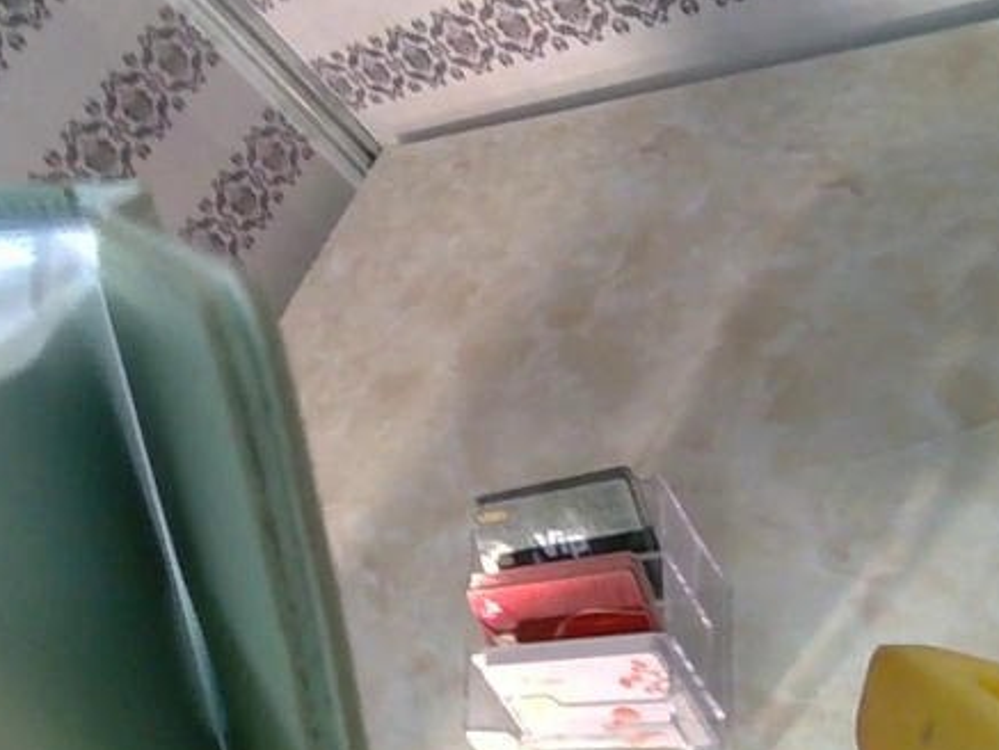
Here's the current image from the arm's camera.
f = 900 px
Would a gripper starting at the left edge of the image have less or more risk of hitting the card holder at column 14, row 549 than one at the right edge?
More

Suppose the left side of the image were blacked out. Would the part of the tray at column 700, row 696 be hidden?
No

